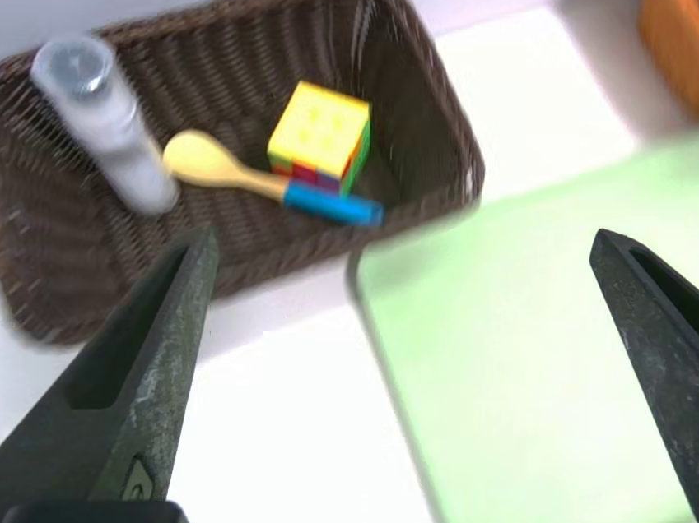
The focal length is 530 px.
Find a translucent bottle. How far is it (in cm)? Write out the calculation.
Position in the image: (105, 143)
Endpoints: (80, 146), (138, 104)
Size in the image = sqrt((138 - 80)^2 + (146 - 104)^2) = 72 px
True size: about 4.4 cm
Depth = focal length * true size / size in the image = 530 * 4.4 / 72 = 32.4 cm
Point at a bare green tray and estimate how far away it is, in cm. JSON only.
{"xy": [583, 333], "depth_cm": 39.6}
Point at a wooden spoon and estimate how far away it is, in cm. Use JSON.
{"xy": [212, 164], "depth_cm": 42.2}
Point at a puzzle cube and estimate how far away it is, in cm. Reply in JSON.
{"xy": [321, 135], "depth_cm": 37.0}
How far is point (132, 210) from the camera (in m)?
0.41
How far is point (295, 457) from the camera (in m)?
0.37
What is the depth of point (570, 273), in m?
0.41
